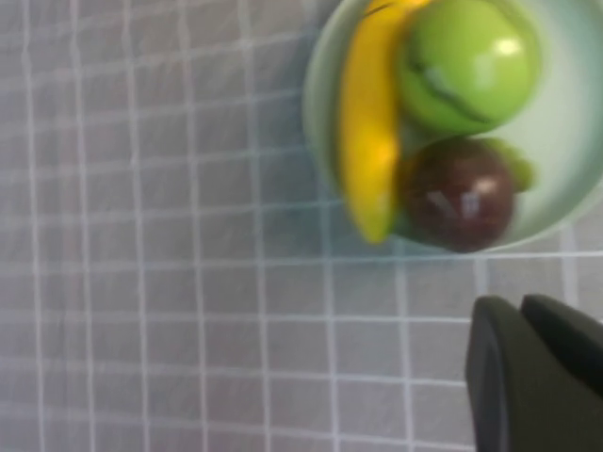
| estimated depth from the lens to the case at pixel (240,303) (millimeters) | no case in view |
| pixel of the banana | (367,132) |
